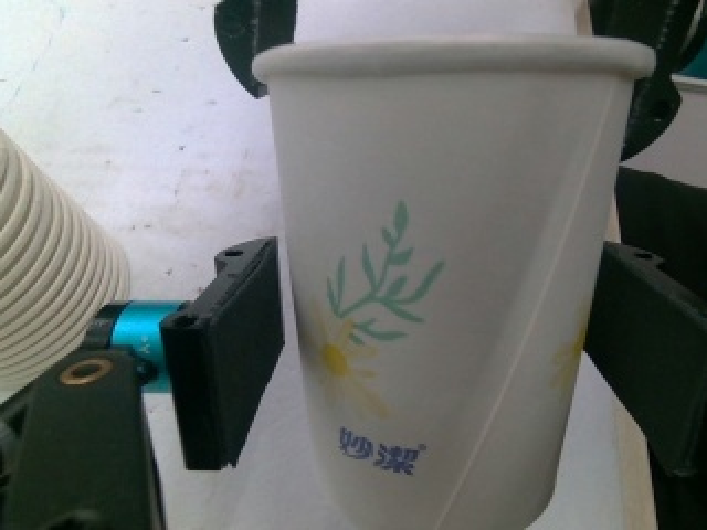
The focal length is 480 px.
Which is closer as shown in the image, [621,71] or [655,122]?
[621,71]

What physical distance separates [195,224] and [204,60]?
109 millimetres

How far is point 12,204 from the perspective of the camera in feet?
0.480

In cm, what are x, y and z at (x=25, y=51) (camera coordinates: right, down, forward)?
(-18.6, -12.2, 28.6)

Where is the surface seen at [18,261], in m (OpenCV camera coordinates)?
(-0.101, -0.001, 0.153)

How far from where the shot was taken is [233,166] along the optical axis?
23.6 cm

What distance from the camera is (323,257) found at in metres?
0.067

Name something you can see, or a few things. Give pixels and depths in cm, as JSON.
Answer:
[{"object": "cup", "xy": [440, 299], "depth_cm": 6.2}]

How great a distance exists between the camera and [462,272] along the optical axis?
0.060 metres

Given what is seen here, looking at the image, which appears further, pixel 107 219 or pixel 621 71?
pixel 107 219

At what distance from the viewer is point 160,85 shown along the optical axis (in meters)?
0.266

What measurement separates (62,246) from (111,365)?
0.402ft

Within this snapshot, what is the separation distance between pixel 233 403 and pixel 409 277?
0.037 metres

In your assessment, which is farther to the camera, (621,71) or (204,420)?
(204,420)

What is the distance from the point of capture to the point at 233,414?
7.8 centimetres

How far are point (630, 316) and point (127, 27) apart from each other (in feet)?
1.036

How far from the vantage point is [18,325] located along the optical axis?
0.161m

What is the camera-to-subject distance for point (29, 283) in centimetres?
15.8
